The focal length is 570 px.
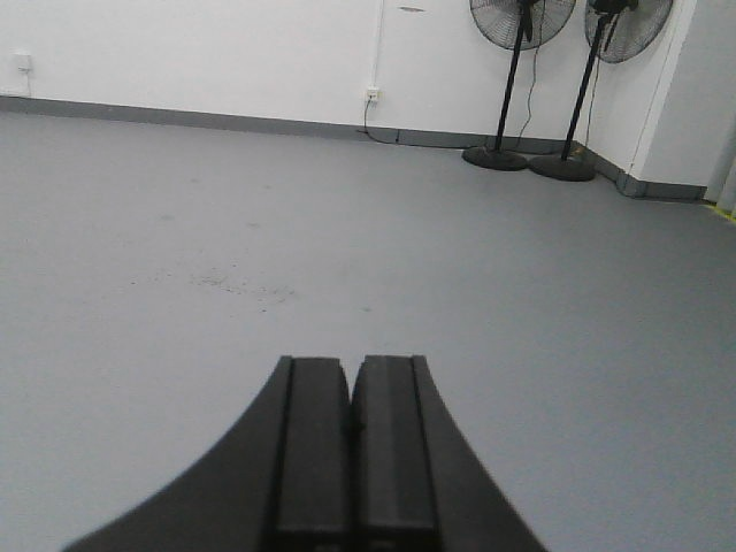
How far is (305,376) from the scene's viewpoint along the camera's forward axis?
0.132 m

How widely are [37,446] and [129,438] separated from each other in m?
0.185

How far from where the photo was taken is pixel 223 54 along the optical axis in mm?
3364

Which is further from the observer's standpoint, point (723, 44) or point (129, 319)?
point (723, 44)

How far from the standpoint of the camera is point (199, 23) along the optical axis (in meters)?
3.281

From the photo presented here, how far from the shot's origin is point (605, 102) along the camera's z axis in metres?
3.429

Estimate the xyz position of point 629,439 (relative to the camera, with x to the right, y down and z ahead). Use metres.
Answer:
(0.680, 0.466, 1.411)

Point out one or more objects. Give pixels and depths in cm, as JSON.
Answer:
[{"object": "white wall", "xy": [207, 52], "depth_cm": 335.6}, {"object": "socket", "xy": [372, 93], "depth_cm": 346.3}]

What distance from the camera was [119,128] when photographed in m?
3.338

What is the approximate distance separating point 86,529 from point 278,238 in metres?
1.347

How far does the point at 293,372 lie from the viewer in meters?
0.135

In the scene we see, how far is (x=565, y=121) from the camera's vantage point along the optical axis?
361.5 cm

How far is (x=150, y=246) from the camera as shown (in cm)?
208.3

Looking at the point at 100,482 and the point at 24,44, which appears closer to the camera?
the point at 100,482

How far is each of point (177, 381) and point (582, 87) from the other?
2734 millimetres

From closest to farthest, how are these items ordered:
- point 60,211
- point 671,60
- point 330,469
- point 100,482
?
point 330,469, point 100,482, point 60,211, point 671,60

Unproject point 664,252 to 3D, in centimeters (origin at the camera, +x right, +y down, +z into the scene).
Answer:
(134.3, 0.5, 247.7)

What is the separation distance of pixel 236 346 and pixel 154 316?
28.6 cm
